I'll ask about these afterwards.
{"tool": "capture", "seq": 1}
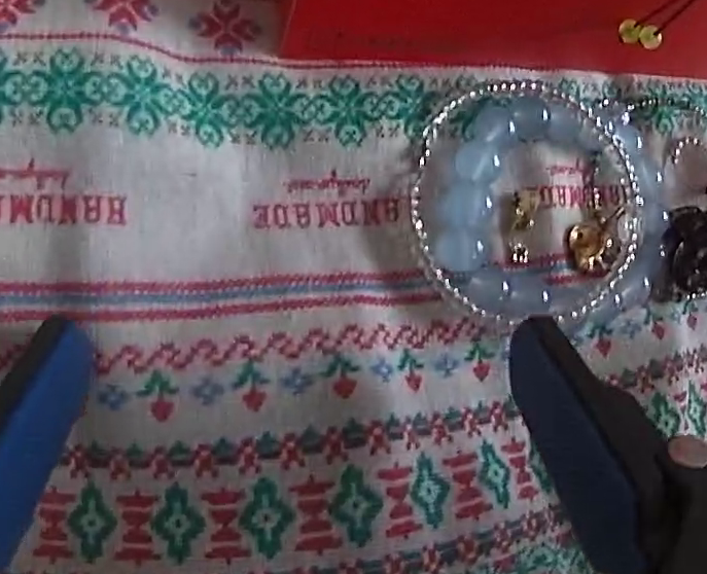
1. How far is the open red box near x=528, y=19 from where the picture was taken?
Close to 13.7 centimetres.
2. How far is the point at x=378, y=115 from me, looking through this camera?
About 15.0 centimetres.
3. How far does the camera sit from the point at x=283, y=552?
Maybe 12.1 centimetres.
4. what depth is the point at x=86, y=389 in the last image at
Approximately 10.9 centimetres.
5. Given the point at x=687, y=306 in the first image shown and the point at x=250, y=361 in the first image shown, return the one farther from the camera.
Probably the point at x=687, y=306 in the first image shown.
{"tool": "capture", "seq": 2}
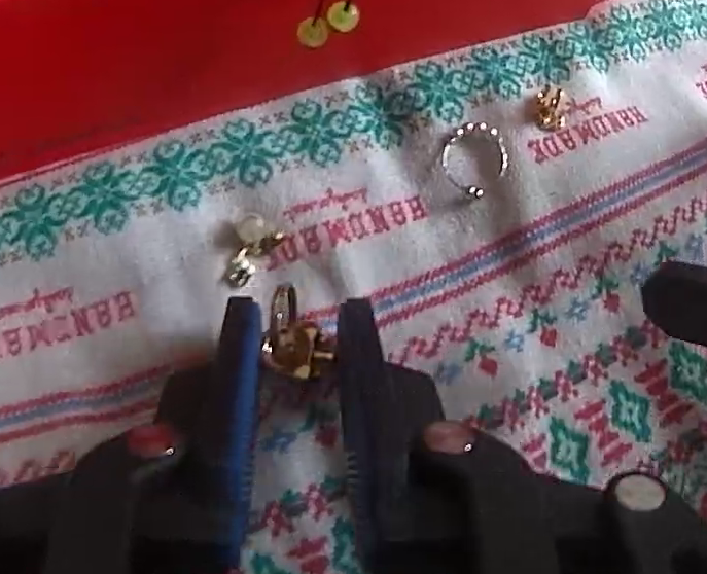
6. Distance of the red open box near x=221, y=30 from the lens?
11.4 centimetres.
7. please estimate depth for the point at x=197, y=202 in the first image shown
13.3 centimetres from the camera.
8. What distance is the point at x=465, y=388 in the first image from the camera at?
14.7 centimetres from the camera.
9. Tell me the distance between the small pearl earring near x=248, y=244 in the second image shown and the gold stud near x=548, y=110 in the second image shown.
Close to 8.3 centimetres.
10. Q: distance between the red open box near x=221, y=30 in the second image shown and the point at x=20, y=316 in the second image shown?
That's roughly 7.5 centimetres.
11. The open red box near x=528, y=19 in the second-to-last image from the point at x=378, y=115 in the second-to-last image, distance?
About 4.4 centimetres, straight-line.
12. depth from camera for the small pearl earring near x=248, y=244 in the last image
Estimated at 13.6 centimetres.
